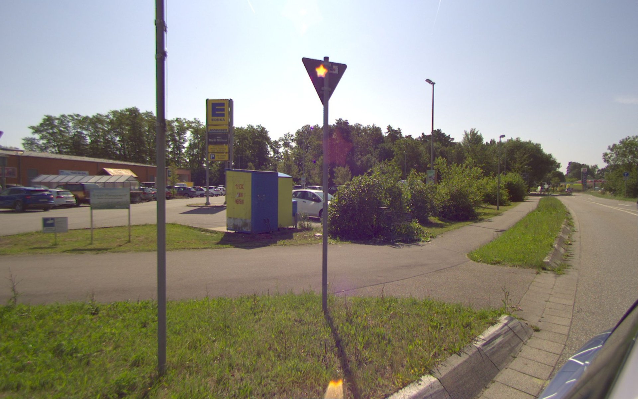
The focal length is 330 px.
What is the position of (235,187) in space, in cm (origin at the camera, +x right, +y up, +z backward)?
(-274, 28, -1135)

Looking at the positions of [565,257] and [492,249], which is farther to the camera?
[492,249]

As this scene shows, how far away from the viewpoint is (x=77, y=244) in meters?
9.24

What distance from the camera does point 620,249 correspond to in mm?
8427

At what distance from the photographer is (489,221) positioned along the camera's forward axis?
17.5 m

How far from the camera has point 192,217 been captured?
650 inches

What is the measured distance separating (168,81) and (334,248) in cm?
744

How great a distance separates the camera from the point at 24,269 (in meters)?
6.36

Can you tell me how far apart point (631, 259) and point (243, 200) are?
10264 mm

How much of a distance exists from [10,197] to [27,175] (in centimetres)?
2899

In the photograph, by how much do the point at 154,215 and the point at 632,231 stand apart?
20.5m

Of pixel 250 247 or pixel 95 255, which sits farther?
pixel 250 247

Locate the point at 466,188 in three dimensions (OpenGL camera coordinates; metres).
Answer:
(9.49, 0.43, -20.66)

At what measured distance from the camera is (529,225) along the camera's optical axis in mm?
13043

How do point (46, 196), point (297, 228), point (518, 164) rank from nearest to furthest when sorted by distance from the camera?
point (297, 228)
point (46, 196)
point (518, 164)

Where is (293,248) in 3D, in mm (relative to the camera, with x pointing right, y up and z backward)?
(-574, -1398, -9103)

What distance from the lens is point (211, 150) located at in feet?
83.7

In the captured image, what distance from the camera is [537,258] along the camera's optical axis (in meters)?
6.89

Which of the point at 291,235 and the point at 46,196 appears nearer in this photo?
the point at 291,235

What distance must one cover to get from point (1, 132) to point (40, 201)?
17215mm

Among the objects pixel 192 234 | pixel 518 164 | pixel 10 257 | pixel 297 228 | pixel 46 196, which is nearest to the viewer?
pixel 10 257

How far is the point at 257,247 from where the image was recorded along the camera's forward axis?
9218 mm

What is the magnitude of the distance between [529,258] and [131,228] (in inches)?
485
